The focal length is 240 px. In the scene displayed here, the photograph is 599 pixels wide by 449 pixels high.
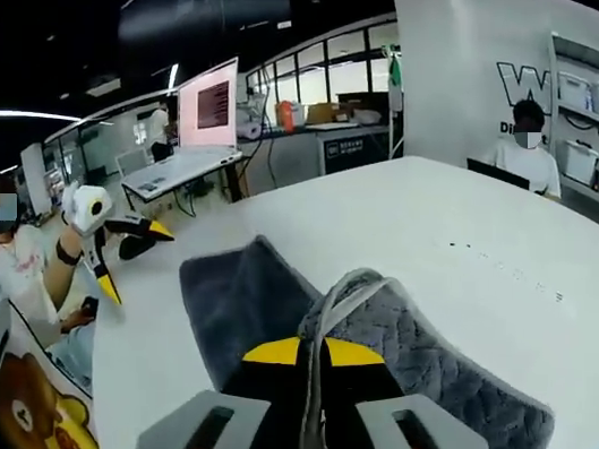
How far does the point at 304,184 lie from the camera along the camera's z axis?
70.9 cm

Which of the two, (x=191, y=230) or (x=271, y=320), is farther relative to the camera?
(x=191, y=230)

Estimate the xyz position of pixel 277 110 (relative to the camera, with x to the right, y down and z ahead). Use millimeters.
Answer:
(-229, -1152, 2206)

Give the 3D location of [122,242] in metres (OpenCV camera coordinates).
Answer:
(-0.401, 0.041, 0.431)

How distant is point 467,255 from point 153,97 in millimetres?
6511

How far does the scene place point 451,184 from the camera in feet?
2.034

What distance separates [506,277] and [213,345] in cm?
41.7

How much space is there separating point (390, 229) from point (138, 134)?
20.163ft

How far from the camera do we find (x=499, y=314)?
0.690ft

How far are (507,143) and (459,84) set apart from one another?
46.17 inches

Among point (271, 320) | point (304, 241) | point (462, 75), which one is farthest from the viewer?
point (462, 75)

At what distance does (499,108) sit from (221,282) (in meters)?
2.533

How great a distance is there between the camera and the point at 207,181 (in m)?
3.196

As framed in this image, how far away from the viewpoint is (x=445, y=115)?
1.905 m

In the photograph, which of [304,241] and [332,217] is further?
[332,217]

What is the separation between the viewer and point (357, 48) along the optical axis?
118.56 inches

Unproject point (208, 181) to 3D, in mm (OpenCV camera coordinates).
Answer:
(-1299, -610, 3202)

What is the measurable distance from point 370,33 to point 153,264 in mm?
4019

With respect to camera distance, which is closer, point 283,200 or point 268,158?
point 283,200

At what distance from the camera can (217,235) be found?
1.580 ft

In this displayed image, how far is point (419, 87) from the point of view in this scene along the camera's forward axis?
2.001 metres

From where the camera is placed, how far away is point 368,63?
9.823ft

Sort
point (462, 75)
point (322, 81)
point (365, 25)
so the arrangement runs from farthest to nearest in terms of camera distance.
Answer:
point (322, 81), point (365, 25), point (462, 75)
